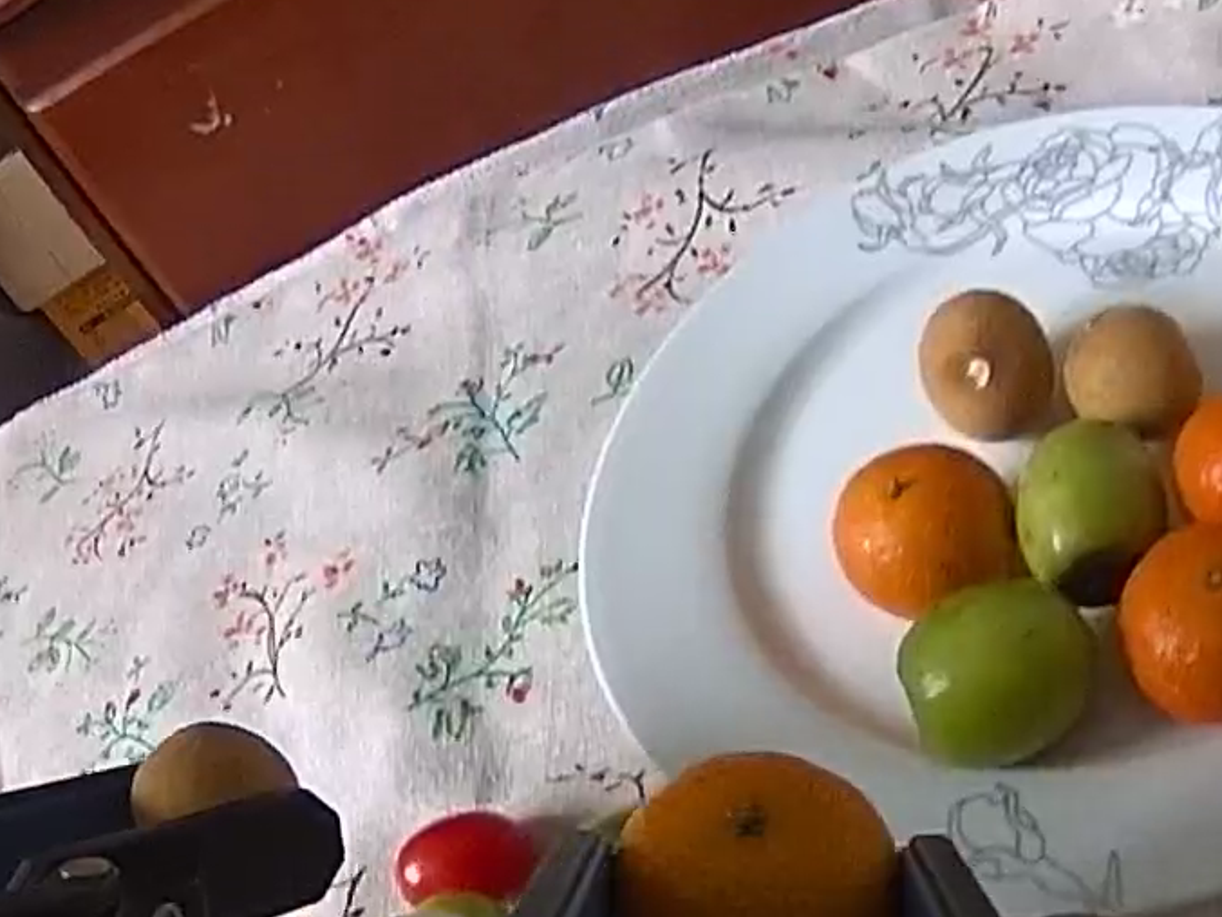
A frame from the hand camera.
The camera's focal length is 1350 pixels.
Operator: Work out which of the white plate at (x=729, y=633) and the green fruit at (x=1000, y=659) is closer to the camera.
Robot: Checking the white plate at (x=729, y=633) against the green fruit at (x=1000, y=659), the one with less depth is the green fruit.
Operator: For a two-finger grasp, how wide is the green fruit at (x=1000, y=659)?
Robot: Side to side, the width of the green fruit at (x=1000, y=659) is about 3.1 centimetres.
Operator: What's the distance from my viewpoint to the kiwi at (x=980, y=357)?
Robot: From where the picture was taken, the kiwi at (x=980, y=357) is about 25.5 centimetres away.
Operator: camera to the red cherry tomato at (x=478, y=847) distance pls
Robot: Seen from the camera, the red cherry tomato at (x=478, y=847) lies at a depth of 24.3 centimetres.
